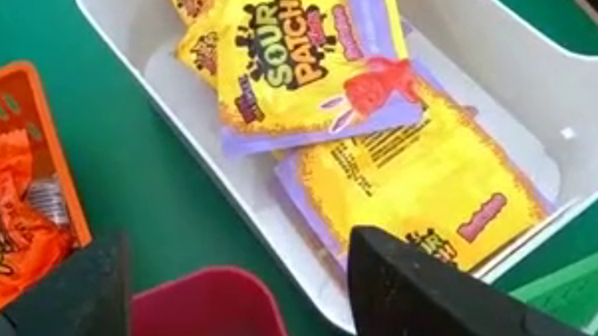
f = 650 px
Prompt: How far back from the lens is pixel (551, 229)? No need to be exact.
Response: Depth: 21 cm.

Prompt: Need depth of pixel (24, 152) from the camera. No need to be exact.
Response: Depth: 27 cm.

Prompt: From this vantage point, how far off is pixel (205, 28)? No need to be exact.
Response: Its depth is about 27 cm.

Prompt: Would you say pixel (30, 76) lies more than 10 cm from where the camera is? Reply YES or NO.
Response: YES

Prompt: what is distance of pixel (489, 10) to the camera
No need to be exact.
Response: It's roughly 27 cm from the lens.

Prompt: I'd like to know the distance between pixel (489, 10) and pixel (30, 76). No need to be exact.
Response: Around 19 cm, point to point.

